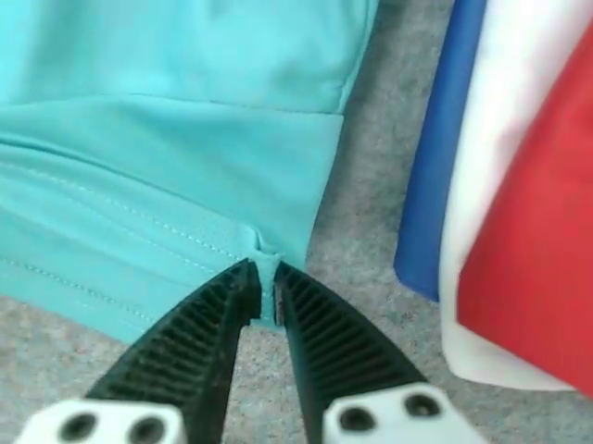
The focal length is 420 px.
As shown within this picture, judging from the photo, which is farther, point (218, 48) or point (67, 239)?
point (67, 239)

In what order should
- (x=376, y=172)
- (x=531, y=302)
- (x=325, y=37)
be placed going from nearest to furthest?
(x=531, y=302), (x=325, y=37), (x=376, y=172)

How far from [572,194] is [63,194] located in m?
0.148

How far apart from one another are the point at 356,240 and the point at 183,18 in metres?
0.094

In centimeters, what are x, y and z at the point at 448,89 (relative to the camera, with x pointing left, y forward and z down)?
(-4.7, 12.6, -3.8)

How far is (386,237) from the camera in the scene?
15.7cm

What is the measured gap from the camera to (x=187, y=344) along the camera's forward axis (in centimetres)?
9.5

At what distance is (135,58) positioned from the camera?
133 mm

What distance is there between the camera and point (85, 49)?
0.435 ft

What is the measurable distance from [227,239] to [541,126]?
0.098 metres

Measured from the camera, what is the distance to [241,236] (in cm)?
14.5

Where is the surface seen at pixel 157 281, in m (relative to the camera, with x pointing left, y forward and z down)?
(0.050, 0.155, 0.024)

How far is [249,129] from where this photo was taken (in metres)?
0.131

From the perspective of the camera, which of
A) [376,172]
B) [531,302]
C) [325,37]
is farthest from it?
[376,172]

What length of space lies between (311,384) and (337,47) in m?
0.094

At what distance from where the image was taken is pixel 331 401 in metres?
0.081

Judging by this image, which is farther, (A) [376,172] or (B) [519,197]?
(A) [376,172]

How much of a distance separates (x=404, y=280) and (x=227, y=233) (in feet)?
0.203

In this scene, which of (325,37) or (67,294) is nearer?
(325,37)

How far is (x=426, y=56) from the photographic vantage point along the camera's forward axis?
0.135 m

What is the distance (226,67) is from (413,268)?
86mm

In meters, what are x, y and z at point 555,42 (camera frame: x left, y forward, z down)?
(-0.066, 0.104, -0.044)

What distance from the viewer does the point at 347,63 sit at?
0.423 feet
